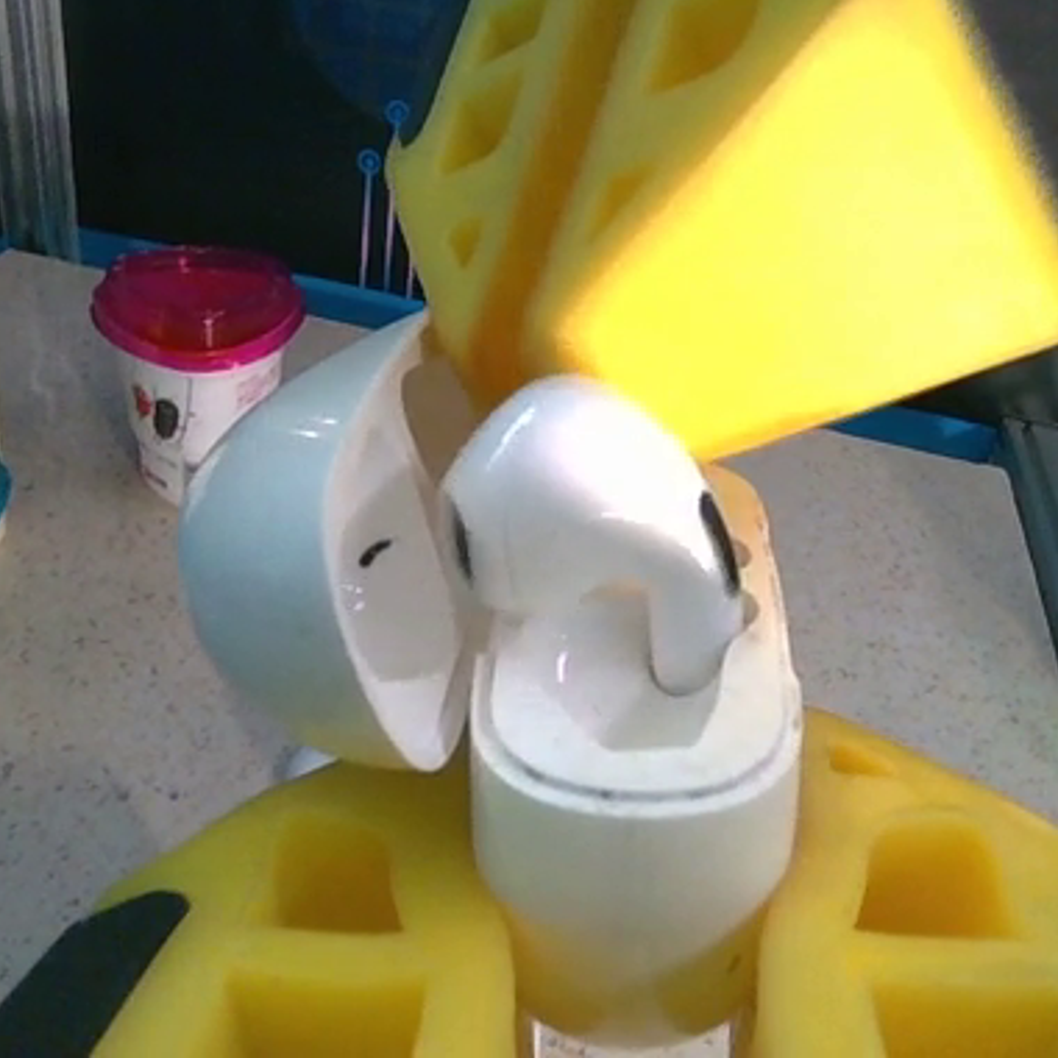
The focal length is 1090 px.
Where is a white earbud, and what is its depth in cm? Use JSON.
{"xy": [577, 499], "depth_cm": 7.0}
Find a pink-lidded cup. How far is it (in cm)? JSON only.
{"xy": [199, 321], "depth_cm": 48.6}
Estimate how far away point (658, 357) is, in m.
0.075
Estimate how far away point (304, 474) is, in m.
0.067
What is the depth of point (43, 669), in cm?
43.5
